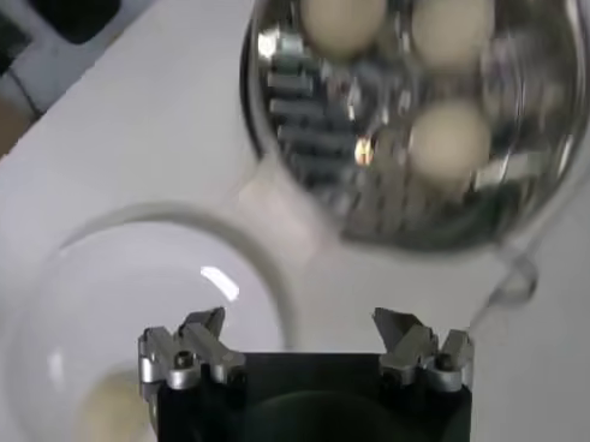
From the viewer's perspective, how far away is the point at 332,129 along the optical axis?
1.187ft

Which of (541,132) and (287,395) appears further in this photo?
(541,132)

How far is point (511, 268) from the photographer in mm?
581

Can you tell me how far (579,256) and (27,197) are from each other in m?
0.747

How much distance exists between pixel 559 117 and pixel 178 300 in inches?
16.76

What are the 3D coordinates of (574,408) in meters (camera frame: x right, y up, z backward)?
(0.424, -0.285, -0.609)

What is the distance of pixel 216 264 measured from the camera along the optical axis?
0.467 metres

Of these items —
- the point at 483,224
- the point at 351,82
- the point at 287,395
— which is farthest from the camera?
the point at 351,82

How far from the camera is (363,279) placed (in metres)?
0.531

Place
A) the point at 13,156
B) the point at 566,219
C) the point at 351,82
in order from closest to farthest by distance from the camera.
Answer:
1. the point at 351,82
2. the point at 13,156
3. the point at 566,219

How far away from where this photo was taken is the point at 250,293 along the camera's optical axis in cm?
47.9

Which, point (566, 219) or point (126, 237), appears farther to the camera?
point (566, 219)

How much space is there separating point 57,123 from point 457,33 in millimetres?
419

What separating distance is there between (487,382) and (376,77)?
465 millimetres

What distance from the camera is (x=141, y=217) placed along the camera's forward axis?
46.1cm

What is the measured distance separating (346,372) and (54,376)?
428 millimetres

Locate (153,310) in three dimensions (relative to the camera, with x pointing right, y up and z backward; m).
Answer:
(-0.167, -0.105, -0.461)

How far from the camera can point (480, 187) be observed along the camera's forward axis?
1.195 feet

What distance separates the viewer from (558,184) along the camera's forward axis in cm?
33.6

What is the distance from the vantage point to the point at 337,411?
128 mm

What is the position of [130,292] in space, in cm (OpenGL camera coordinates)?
(-19.1, -8.3, -45.3)

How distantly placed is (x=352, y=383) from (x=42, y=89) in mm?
1023
